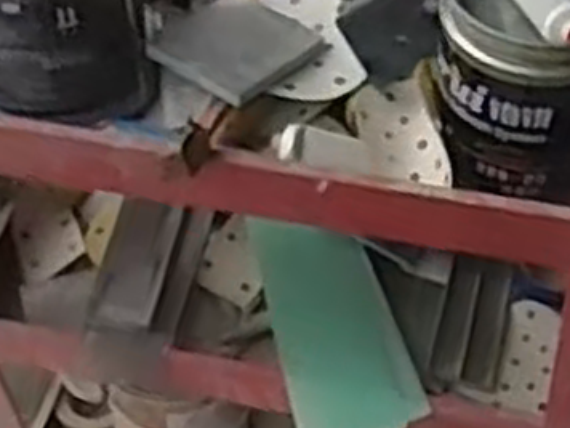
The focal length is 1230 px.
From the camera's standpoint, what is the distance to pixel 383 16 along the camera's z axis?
104.2 cm

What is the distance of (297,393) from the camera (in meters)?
1.191

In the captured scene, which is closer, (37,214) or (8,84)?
(8,84)

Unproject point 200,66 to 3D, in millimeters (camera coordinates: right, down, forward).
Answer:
(-68, -120, 1016)

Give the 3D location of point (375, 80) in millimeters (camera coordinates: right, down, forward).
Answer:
(78, -114, 1053)

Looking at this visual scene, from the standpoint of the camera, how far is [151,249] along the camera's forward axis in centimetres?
134.2

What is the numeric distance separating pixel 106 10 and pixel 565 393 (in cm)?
52.4

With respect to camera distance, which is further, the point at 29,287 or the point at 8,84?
the point at 29,287

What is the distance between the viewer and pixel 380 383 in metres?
1.177

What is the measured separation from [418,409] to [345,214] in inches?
10.94

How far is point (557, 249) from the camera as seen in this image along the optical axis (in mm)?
945

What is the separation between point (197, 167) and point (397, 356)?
1.061 feet

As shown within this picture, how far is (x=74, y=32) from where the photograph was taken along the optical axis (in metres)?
1.007

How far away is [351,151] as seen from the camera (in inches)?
39.68

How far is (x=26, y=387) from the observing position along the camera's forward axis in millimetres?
1631

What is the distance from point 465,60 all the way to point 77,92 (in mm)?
330

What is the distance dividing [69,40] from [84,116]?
0.074 metres

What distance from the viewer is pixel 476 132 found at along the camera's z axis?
3.152 ft

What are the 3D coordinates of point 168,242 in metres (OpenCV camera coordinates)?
(-0.123, 0.031, 1.327)

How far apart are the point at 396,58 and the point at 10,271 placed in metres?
0.562

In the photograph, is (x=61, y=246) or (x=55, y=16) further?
(x=61, y=246)
